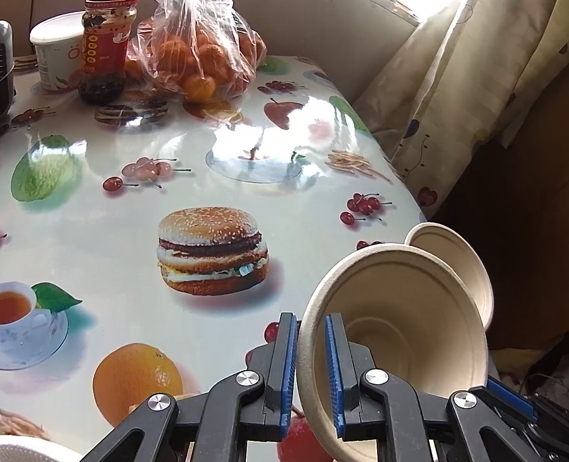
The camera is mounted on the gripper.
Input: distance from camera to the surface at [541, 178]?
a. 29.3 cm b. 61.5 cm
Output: b
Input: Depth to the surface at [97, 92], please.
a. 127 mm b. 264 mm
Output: b
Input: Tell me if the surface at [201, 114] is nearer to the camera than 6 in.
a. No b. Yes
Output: a
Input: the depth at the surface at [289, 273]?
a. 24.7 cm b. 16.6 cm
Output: a
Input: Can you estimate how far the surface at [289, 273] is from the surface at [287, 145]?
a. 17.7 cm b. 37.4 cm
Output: a
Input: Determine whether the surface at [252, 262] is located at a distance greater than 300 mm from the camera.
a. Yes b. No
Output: b
